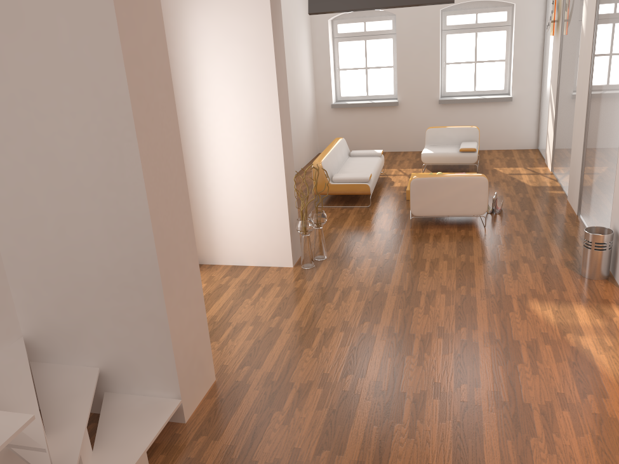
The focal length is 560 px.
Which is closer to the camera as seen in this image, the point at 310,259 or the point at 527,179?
the point at 310,259

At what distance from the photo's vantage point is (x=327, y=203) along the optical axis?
8.27 metres

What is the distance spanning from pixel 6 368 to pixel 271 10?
3.72 m

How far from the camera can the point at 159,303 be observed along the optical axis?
11.3 ft

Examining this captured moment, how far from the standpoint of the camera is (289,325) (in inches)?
192

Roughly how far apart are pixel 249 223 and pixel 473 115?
6.42 m

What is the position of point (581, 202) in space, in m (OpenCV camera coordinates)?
(3.32, -0.36, 6.87)

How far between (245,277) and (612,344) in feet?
11.2

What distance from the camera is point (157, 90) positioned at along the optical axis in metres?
3.29

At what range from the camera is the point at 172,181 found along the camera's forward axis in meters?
3.49

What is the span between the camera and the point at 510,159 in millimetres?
10086

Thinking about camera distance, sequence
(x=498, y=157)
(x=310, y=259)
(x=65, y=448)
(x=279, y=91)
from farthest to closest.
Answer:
(x=498, y=157) → (x=310, y=259) → (x=279, y=91) → (x=65, y=448)

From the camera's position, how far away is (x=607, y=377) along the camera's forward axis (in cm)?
386

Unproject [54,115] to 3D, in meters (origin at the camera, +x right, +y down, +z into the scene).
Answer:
(-1.44, -0.66, 3.18)

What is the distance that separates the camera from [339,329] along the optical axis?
4.75 m

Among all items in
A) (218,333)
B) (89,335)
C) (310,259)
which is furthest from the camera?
(310,259)

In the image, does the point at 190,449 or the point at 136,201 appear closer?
the point at 136,201

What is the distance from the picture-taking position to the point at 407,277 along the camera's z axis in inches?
222

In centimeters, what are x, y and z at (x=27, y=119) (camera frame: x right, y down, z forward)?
(-162, -64, 323)

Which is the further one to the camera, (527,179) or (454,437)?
(527,179)

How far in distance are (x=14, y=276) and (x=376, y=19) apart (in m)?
9.09

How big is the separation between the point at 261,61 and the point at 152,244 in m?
2.75

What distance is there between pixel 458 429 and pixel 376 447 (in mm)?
529
